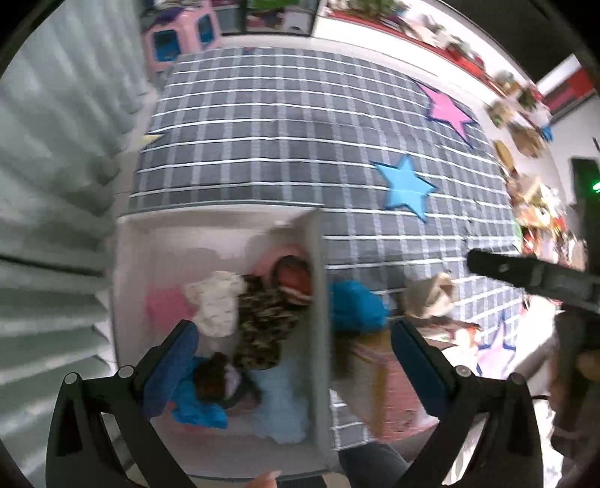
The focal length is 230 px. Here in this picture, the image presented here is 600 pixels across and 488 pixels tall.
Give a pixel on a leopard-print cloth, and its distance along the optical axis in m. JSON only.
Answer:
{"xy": [263, 323], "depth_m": 0.207}

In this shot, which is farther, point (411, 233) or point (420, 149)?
point (420, 149)

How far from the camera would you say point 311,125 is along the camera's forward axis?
0.33 meters

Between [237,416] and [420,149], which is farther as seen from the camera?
[420,149]

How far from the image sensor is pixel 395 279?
0.31m

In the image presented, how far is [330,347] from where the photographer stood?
0.620ft

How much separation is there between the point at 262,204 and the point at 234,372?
6.93 inches

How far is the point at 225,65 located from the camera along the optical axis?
32.0cm

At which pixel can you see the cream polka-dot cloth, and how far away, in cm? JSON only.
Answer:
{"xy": [218, 304], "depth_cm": 20.2}

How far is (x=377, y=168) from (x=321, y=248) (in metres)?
0.22

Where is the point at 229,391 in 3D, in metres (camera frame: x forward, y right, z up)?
(0.199, -0.066, -0.138)

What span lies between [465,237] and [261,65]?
510 millimetres

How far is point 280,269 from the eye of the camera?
0.23m

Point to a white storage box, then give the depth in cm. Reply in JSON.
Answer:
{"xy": [318, 285], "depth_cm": 21.4}

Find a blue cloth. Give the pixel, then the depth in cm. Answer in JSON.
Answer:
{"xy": [199, 407], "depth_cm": 17.8}

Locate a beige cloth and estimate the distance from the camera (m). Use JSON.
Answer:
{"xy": [431, 297], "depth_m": 0.236}

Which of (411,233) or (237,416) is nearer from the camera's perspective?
(237,416)

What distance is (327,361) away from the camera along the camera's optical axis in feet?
0.62

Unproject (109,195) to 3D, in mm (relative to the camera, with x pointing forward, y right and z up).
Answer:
(726, -796, 259)

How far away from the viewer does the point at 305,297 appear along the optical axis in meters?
0.24

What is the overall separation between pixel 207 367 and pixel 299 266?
0.483 ft

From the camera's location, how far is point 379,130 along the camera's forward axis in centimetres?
34.5
